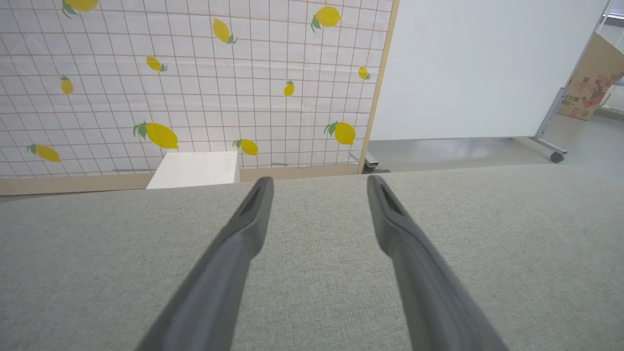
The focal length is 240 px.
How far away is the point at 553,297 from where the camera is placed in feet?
0.653

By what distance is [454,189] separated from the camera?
1.131 ft

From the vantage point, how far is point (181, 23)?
23.16 inches

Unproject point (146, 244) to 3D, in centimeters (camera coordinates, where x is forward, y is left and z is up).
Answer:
(22.6, 15.9, -7.7)

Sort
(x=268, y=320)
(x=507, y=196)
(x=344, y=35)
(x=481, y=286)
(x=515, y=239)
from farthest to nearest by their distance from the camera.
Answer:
(x=344, y=35) > (x=507, y=196) > (x=515, y=239) > (x=481, y=286) > (x=268, y=320)

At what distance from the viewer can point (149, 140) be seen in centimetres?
73.3

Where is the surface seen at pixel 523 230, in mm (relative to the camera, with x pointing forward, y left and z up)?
(272, -254, -77)

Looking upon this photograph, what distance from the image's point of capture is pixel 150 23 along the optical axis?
0.575m

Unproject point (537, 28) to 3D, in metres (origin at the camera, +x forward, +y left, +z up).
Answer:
(0.979, -0.996, 0.602)

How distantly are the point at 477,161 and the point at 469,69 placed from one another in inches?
17.08

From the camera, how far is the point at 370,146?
3.779 feet

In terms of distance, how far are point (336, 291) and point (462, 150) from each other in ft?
4.291

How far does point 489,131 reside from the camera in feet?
4.090

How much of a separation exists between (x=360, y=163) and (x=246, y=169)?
43.9 cm

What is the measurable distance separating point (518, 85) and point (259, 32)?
1.251m

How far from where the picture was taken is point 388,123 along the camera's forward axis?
42.66 inches

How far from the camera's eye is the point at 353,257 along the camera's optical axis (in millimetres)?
226

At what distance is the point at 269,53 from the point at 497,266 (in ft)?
2.227

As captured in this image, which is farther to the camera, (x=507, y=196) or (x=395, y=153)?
(x=395, y=153)

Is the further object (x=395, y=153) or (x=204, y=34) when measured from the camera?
(x=395, y=153)

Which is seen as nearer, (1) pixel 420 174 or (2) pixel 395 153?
(1) pixel 420 174

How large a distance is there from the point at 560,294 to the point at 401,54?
3.017 feet

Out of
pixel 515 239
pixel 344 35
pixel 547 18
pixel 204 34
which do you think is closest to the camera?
pixel 515 239
